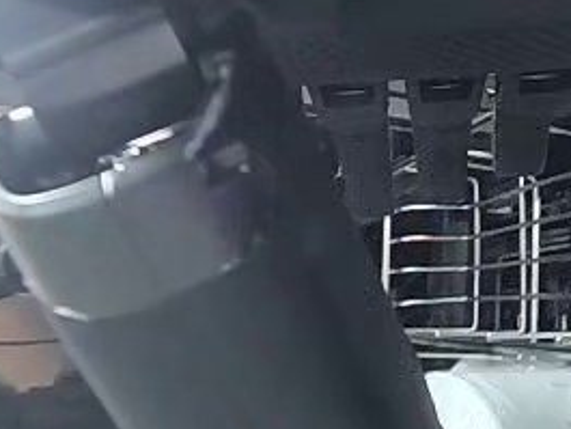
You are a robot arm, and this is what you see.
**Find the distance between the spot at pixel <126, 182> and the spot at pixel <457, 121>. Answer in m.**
0.076

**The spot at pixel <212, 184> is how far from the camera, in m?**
0.062

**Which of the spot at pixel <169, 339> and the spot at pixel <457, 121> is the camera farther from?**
spot at pixel <457, 121>

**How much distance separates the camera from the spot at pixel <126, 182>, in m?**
0.063

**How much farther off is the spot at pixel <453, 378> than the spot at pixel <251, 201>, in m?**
0.121

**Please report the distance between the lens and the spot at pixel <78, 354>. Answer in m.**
0.069

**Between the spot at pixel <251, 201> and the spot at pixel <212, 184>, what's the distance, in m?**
0.004

